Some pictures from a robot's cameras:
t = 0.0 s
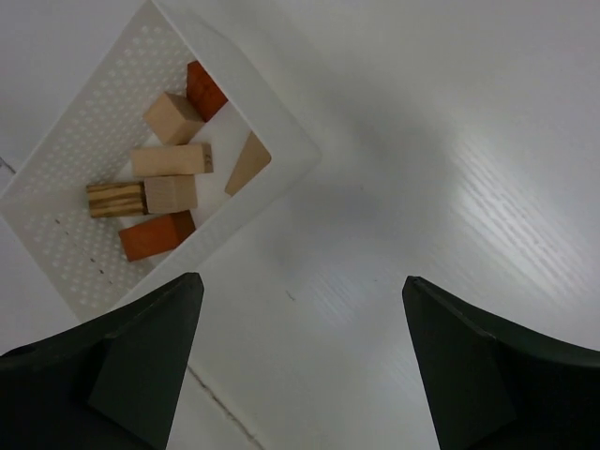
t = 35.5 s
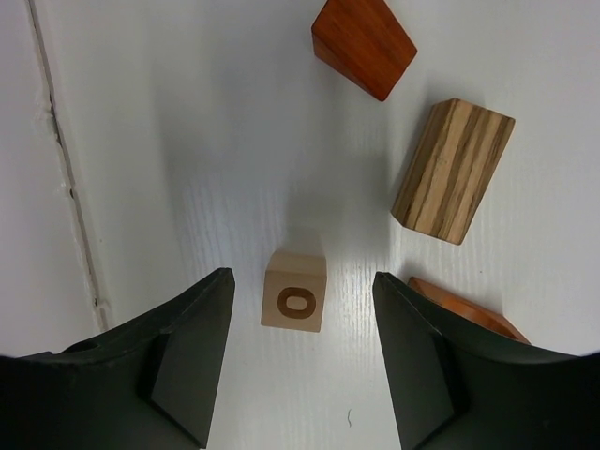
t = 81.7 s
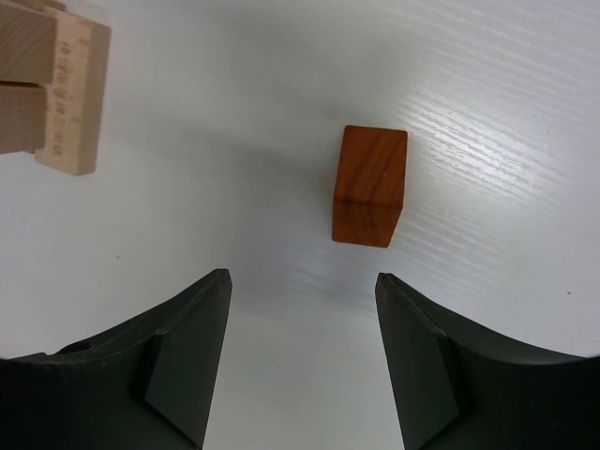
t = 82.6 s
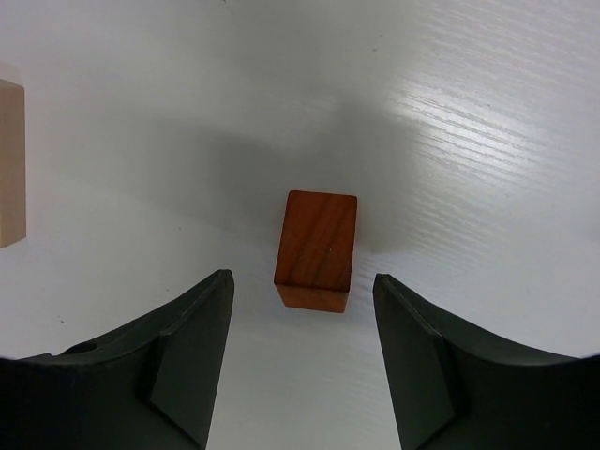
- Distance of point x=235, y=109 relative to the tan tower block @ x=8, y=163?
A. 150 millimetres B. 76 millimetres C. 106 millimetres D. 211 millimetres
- C
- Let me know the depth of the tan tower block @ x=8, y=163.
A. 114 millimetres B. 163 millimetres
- B
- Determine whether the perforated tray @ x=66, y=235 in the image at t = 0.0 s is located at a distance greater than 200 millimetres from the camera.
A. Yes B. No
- A
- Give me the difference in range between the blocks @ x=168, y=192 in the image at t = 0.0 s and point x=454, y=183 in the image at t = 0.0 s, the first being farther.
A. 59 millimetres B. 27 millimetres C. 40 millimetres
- C
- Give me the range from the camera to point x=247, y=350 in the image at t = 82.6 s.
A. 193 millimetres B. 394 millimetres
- A
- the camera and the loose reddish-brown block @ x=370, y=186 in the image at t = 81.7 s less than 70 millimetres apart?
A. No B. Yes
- A
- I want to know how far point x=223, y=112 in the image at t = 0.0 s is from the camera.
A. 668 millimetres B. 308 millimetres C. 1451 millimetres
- B
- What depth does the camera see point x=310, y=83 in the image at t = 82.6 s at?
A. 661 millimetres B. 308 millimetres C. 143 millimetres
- C
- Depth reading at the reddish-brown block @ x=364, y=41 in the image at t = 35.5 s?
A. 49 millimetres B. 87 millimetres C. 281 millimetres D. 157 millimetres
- D
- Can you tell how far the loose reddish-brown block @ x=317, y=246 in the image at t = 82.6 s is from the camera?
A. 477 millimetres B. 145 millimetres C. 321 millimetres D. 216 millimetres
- B
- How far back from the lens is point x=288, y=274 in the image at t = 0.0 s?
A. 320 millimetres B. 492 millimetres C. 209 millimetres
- A
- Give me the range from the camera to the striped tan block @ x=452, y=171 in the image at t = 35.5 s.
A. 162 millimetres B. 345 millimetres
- A
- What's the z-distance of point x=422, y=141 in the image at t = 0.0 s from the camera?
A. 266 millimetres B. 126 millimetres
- A
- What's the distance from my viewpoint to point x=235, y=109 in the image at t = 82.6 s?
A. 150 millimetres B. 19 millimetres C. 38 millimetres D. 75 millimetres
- A
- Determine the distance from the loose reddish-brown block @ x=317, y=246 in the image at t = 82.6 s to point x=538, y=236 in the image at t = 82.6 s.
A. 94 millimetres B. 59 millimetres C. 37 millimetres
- A
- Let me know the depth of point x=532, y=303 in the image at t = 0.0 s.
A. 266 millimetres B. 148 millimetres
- A
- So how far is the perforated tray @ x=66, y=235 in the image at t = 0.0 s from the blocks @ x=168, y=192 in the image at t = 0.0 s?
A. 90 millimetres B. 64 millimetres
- A
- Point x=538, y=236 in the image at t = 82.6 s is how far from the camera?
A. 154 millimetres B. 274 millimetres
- A
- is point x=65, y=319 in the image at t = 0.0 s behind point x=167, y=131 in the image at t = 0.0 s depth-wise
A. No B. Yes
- B
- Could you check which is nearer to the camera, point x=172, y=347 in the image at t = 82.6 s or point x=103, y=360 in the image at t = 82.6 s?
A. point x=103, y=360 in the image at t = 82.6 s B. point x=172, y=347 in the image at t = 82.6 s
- A
